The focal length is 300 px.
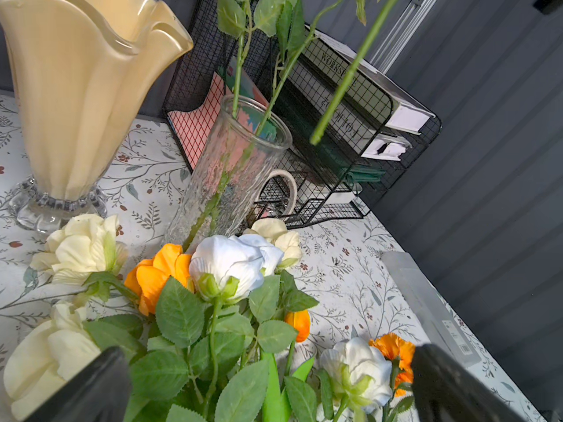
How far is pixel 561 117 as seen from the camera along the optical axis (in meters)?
0.53

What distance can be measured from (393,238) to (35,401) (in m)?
0.72

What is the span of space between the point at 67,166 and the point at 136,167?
0.17 meters

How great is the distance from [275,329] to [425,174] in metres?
0.54

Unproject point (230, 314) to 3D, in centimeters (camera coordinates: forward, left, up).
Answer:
(29.7, 5.1, -9.6)

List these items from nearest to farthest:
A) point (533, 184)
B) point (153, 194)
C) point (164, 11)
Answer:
point (164, 11) → point (153, 194) → point (533, 184)

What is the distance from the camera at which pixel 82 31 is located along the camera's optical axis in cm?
17.7

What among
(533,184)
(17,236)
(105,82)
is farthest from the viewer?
(533,184)

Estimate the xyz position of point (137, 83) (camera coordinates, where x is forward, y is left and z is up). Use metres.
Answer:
(0.232, 0.119, 0.098)

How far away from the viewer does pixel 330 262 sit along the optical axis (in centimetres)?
52.3

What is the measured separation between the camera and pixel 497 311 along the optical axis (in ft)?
2.02

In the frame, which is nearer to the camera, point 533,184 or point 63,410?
point 63,410

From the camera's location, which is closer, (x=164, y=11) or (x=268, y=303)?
(x=164, y=11)

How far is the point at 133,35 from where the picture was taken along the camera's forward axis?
0.27m

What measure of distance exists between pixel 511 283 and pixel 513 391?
0.17 metres

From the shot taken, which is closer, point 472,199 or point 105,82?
point 105,82

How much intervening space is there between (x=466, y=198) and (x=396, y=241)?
0.17 meters

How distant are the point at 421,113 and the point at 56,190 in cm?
56.2

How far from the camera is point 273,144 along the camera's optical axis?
0.877 ft

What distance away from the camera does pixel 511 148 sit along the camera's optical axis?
57.9 centimetres

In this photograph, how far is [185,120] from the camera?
517 mm

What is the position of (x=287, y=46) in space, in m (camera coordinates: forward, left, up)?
(0.283, -0.006, 0.152)

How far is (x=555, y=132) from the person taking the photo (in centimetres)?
53.5
